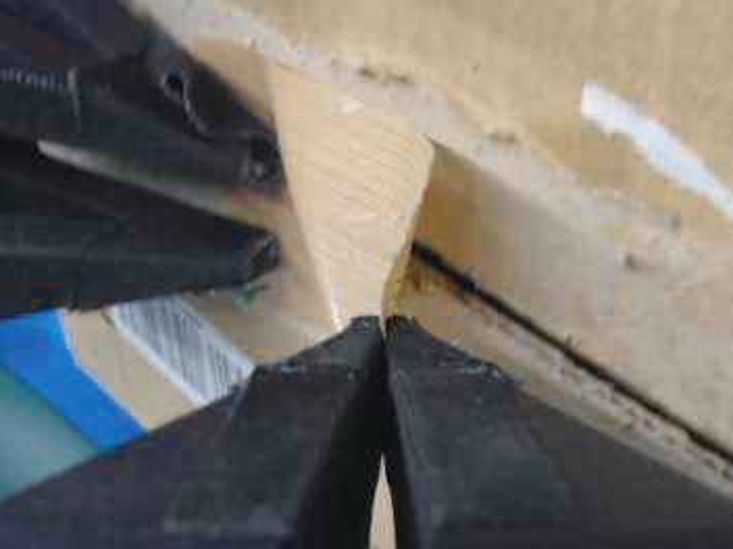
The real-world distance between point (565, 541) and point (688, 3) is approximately 0.042 metres.
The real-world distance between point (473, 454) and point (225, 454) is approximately 0.017 metres.
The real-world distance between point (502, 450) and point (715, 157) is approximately 0.027 metres.
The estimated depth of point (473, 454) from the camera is 0.090 metres.
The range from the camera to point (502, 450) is 0.091 metres.
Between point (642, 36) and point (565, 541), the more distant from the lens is point (642, 36).
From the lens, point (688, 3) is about 0.093 metres away.
